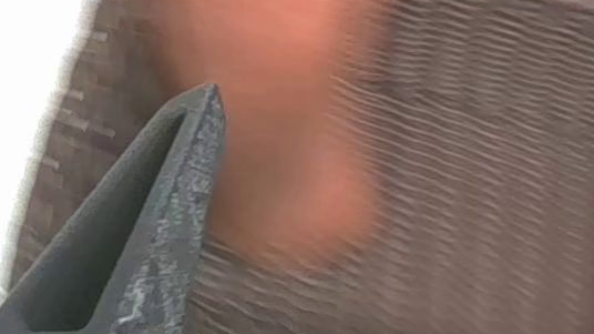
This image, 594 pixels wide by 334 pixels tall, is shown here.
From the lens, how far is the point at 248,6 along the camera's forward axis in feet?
0.841

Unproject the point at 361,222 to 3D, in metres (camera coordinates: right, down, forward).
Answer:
(0.032, 0.026, 0.343)

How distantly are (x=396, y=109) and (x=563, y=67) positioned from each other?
89 millimetres

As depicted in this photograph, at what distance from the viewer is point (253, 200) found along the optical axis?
0.963 feet

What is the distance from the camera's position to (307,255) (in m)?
0.330

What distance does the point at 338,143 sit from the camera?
29.7 cm

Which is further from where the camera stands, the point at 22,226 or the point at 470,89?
the point at 470,89

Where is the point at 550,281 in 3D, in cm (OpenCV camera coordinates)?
(12.6, 5.7, 34.3)

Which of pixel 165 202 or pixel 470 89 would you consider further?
pixel 470 89

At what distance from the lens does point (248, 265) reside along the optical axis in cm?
34.4

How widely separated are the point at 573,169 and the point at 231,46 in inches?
7.85

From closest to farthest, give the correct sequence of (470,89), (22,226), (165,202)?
1. (165,202)
2. (22,226)
3. (470,89)

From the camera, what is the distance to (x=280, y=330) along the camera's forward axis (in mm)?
335

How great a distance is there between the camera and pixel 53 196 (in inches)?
10.47

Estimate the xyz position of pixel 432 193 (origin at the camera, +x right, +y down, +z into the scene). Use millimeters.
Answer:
(69, 13, 358)

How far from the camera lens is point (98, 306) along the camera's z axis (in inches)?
3.13

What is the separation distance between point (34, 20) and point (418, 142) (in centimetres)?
21.2

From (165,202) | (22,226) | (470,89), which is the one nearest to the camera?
(165,202)

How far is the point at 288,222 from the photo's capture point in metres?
0.306

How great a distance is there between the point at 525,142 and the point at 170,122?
0.944 ft

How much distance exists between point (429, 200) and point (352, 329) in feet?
0.241

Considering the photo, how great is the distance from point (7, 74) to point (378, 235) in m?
0.206
